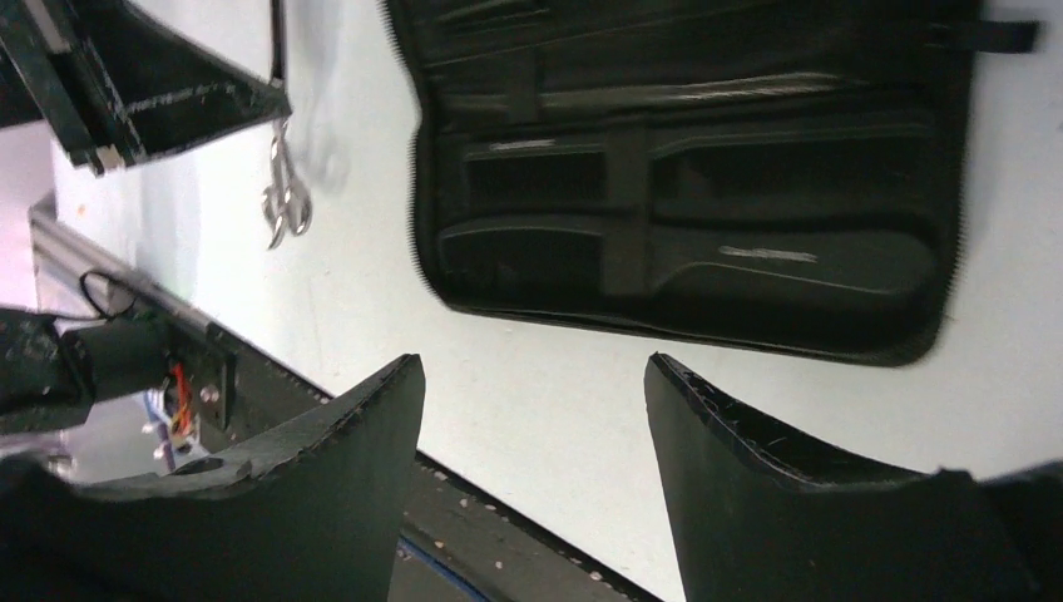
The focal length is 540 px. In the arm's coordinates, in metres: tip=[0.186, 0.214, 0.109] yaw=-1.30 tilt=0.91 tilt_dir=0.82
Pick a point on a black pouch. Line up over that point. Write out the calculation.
Black pouch: pixel (688, 156)
Going straight down, the gripper lands at: (650, 321)
Offset right in the image ≈ 0.014 m
Offset up in the image ≈ 0.063 m
Image right, in the arm's axes = (cos(yaw), sin(yaw)) = (cos(-1.30), sin(-1.30)) = (0.267, -0.964)
Image up, in the arm's axes = (-sin(yaw), cos(yaw)) = (0.964, 0.267)
Move = offset right × image right + offset up × image up = 0.014 × (0.267, -0.964) + 0.063 × (0.964, 0.267) = (0.064, 0.003) m
Goal = tip + move = (0.186, 0.214) + (0.064, 0.003) = (0.250, 0.217) m
Distance to move = √(0.064² + 0.003²) = 0.064 m
Already lined up (within 0.02 m)? 0.064 ≥ 0.02, so no
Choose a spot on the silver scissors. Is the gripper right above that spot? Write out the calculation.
Silver scissors: pixel (286, 195)
Going straight down, the gripper lands at: (650, 321)
Offset right in the image ≈ -0.253 m
Offset up in the image ≈ 0.059 m
Image right, in the arm's axes = (cos(yaw), sin(yaw)) = (cos(-1.30), sin(-1.30)) = (0.267, -0.964)
Image up, in the arm's axes = (-sin(yaw), cos(yaw)) = (0.964, 0.267)
Move = offset right × image right + offset up × image up = -0.253 × (0.267, -0.964) + 0.059 × (0.964, 0.267) = (-0.011, 0.260) m
Goal = tip + move = (0.186, 0.214) + (-0.011, 0.260) = (0.175, 0.474) m
Distance to move = √((-0.011)² + 0.260²) = 0.260 m
Lined up (within 0.02 m)? 0.260 ≥ 0.02, so no
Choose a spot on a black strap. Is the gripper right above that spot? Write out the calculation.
Black strap: pixel (979, 36)
Going straight down, the gripper lands at: (650, 321)
Offset right in the image ≈ 0.097 m
Offset up in the image ≈ 0.092 m
Image right, in the arm's axes = (cos(yaw), sin(yaw)) = (cos(-1.30), sin(-1.30)) = (0.267, -0.964)
Image up, in the arm's axes = (-sin(yaw), cos(yaw)) = (0.964, 0.267)
Move = offset right × image right + offset up × image up = 0.097 × (0.267, -0.964) + 0.092 × (0.964, 0.267) = (0.115, -0.069) m
Goal = tip + move = (0.186, 0.214) + (0.115, -0.069) = (0.301, 0.145) m
Distance to move = √(0.115² + (-0.069)²) = 0.134 m
Lined up (within 0.02 m)? 0.134 ≥ 0.02, so no
